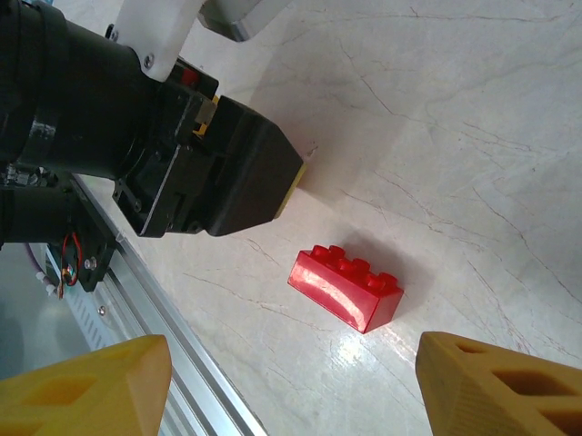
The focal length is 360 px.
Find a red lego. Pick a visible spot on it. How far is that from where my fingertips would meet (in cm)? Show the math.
Where the fingertips would meet: at (292, 353), depth ≈ 9.3 cm
Red lego: at (362, 299), depth ≈ 16.1 cm
Ahead = object depth - fingertip depth = 16.1 - 9.3 = 6.8 cm
Right of the fingertips ≈ 3.3 cm
Down from the fingertips ≈ 0.1 cm
Straight-line distance = √(ahead² + right² + down²) = √(6.8² + 3.3² + 0.1²) = 7.6 cm
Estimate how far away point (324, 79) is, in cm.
21.7
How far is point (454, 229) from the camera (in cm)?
16.8
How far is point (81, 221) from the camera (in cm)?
38.2
